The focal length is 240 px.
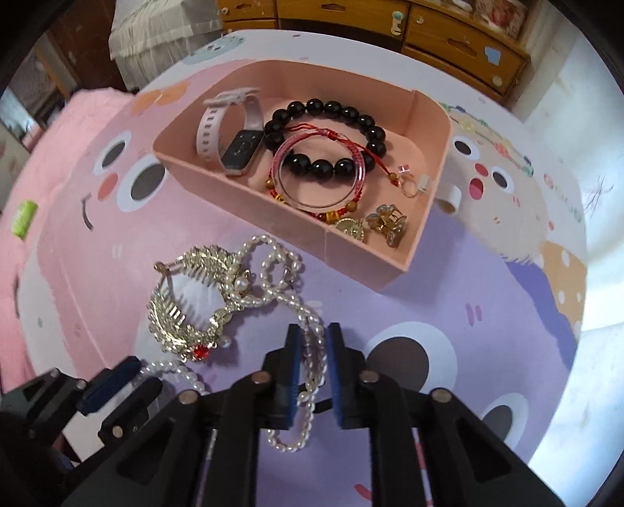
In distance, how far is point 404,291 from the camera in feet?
0.442

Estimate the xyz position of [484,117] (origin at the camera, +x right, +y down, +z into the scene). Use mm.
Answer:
(200, -177, 181)

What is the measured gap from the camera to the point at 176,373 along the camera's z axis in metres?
0.125

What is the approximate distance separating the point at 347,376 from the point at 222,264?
3.84 inches

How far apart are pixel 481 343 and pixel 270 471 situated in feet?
0.520

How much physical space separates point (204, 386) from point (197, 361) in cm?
1.6

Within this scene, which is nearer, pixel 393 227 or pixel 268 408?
pixel 268 408

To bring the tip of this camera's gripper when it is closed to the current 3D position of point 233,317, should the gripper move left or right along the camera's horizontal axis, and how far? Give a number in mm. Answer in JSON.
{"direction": "left", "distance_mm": 48}

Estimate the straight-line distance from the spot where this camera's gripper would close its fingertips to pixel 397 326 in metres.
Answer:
0.048

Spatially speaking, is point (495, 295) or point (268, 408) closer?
point (268, 408)

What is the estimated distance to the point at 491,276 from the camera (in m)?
0.134

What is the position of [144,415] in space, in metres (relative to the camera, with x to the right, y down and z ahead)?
(-0.102, 0.089, 0.096)

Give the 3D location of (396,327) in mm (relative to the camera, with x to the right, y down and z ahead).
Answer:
(48, 34, 129)

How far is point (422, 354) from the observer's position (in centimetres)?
12.5

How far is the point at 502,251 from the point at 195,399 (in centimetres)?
20.6

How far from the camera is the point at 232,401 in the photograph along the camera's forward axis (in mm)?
64

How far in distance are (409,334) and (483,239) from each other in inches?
3.62

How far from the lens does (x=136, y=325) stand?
13.4 centimetres

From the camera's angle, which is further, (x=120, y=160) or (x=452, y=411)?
(x=120, y=160)

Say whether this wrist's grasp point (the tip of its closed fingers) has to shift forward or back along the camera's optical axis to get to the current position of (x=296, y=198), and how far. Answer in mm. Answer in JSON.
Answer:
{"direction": "forward", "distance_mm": 22}

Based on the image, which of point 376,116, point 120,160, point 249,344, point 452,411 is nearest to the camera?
point 452,411

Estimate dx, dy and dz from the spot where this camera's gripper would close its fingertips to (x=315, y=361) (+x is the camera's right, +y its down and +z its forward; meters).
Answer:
(0.000, 0.014, -0.006)

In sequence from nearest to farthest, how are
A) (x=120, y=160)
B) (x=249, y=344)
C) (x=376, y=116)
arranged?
(x=249, y=344) → (x=376, y=116) → (x=120, y=160)

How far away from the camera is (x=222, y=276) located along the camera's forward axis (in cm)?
13.4

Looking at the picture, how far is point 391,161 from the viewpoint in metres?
0.157

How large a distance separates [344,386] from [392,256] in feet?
0.278

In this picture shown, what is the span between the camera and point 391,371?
0.403 feet
